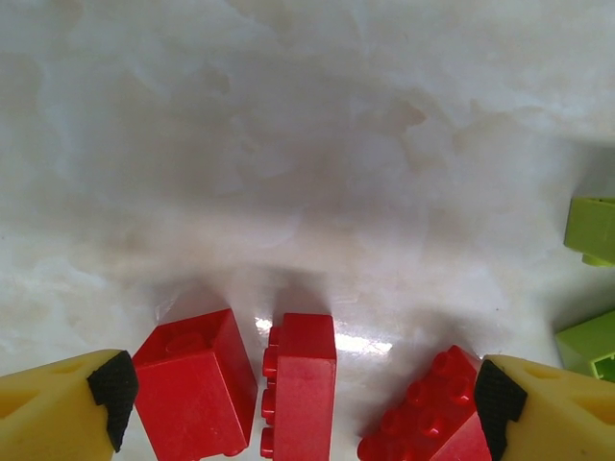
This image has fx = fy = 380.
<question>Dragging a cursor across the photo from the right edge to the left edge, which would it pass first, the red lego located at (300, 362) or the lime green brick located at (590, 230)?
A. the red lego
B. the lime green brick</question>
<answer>B</answer>
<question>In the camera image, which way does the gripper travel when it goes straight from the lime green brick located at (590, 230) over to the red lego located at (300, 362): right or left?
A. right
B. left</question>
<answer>B</answer>
